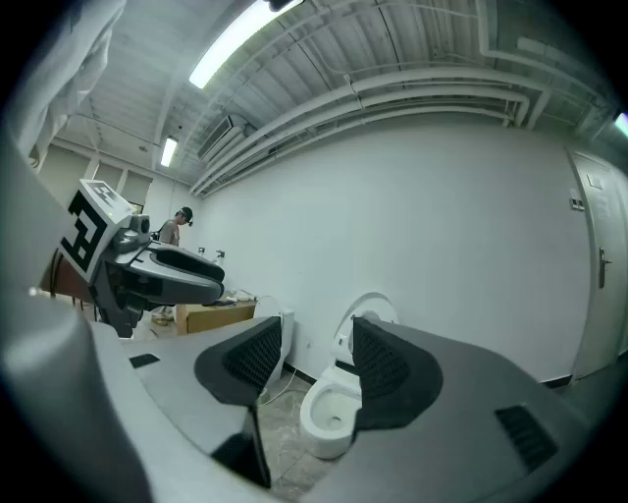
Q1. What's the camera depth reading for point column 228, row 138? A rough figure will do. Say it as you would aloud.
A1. One hundred seventy centimetres.

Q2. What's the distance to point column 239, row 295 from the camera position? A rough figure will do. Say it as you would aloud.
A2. One hundred fifty centimetres.

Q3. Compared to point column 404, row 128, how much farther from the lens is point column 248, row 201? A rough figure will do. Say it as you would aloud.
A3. One hundred fifteen centimetres.

